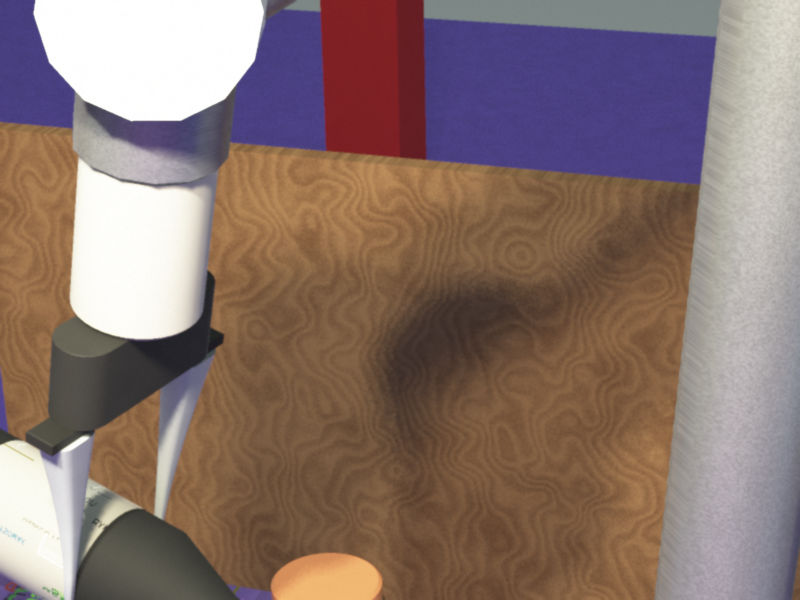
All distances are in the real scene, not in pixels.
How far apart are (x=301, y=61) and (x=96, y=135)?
4.62m

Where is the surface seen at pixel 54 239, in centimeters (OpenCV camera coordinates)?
(-31.2, -5.5, 162.6)

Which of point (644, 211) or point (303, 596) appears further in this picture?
point (644, 211)

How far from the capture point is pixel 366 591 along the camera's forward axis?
3.482 ft

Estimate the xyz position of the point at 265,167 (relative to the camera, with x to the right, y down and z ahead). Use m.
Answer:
(-0.114, -0.112, 1.526)

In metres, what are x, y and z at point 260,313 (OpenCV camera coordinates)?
(-0.123, 0.012, 1.583)

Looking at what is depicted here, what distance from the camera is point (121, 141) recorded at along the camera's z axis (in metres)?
0.69

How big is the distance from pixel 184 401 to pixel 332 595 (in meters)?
0.27

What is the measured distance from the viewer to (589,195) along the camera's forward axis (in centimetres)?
143.8

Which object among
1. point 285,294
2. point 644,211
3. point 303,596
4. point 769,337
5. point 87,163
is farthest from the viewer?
point 285,294

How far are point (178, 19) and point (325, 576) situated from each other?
504mm

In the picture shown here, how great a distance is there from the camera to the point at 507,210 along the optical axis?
1.47 metres

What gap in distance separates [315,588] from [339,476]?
0.56 metres

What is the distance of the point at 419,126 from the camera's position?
12.665 ft

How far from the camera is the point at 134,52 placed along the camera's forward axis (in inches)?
25.84

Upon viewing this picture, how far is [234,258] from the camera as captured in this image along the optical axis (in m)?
1.57

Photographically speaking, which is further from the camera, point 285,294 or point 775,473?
point 285,294

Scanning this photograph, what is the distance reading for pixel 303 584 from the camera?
3.511 ft

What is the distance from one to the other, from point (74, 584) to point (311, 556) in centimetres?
29.8

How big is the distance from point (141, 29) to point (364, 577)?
50.4cm

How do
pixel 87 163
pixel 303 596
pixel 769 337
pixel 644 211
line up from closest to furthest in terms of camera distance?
pixel 87 163, pixel 769 337, pixel 303 596, pixel 644 211

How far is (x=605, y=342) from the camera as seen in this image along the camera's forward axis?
148.2 centimetres

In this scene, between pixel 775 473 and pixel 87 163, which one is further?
pixel 775 473
